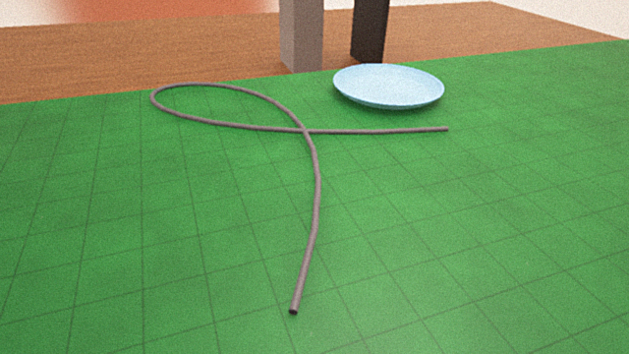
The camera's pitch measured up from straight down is 55°.
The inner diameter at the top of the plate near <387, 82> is 15.0 centimetres.
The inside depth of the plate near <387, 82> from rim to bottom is 1.2 centimetres.
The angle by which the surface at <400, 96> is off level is 0°.
